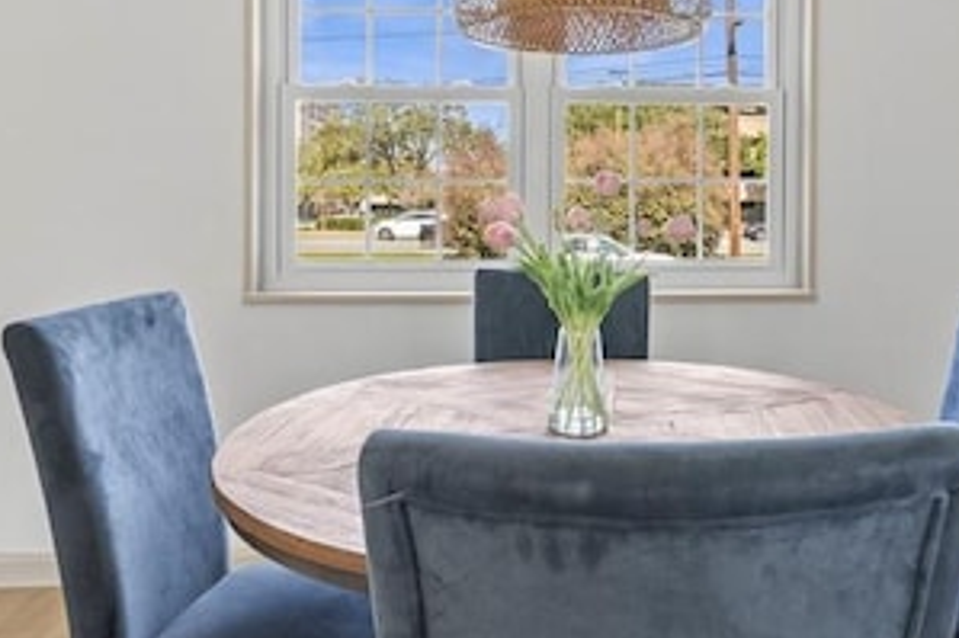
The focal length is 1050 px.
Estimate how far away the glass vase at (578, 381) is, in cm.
177.4
